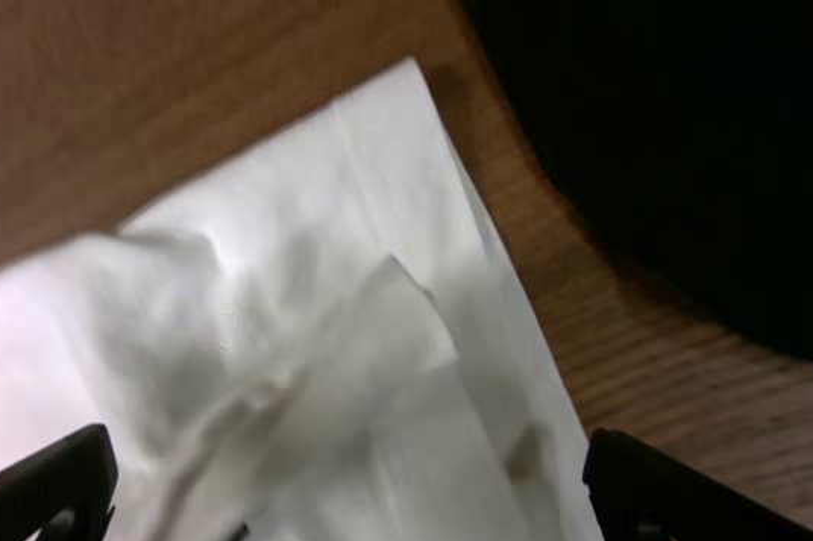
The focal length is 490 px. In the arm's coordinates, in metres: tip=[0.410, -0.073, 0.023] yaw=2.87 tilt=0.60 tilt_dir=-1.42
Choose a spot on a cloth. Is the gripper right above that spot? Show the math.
Cloth: pixel (114, 332)
Going straight down, the gripper lands at: (396, 419)
Gap right in the image ≈ -0.089 m
Gap up in the image ≈ 0.021 m
Image right, in the arm's axes = (cos(yaw), sin(yaw)) = (cos(2.87), sin(2.87)) = (-0.963, 0.268)
Image up, in the arm's axes = (-sin(yaw), cos(yaw)) = (-0.268, -0.963)
Move = gap right · image right + gap up · image up = -0.089 · (-0.963, 0.268) + 0.021 · (-0.268, -0.963) = (0.080, -0.044) m
Target = tip + move = (0.410, -0.073) + (0.080, -0.044) = (0.490, -0.117) m
Length of the move = √(0.080² + (-0.044)²) = 0.091 m
Lined up (within 0.02 m)? 0.091 ≥ 0.02, so no
